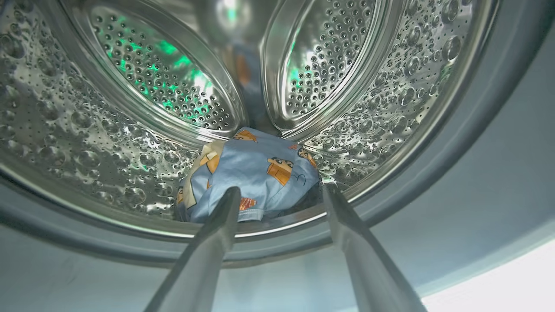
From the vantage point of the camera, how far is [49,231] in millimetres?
130

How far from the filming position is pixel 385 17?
0.30 metres
